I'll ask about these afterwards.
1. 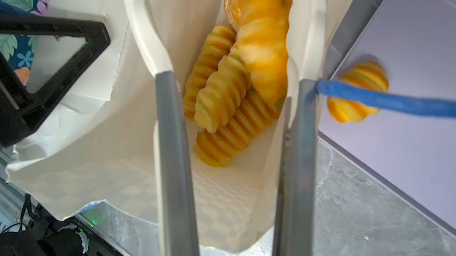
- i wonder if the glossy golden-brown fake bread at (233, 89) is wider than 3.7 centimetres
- yes
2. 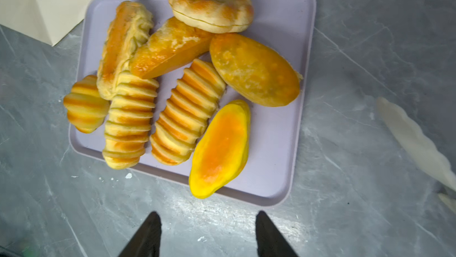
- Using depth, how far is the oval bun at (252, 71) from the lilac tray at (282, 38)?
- I get 8.0 centimetres.
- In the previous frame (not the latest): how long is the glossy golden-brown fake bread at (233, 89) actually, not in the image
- About 9.0 centimetres.
